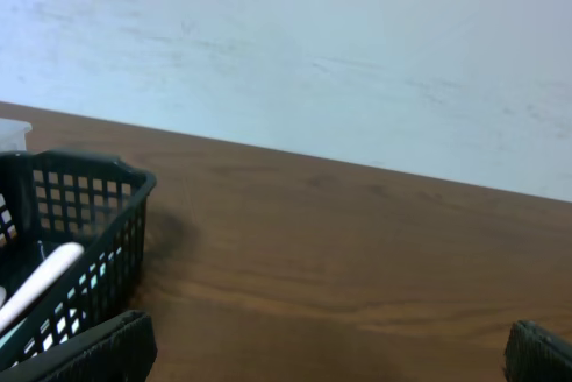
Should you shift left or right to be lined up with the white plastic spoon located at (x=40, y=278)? Left, no doubt.
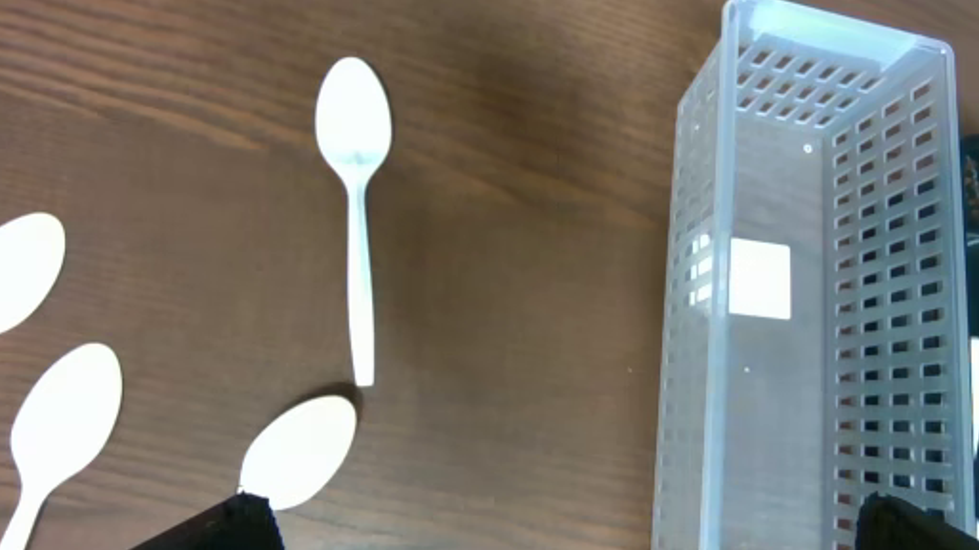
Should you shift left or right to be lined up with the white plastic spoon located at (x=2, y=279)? Left, no doubt.
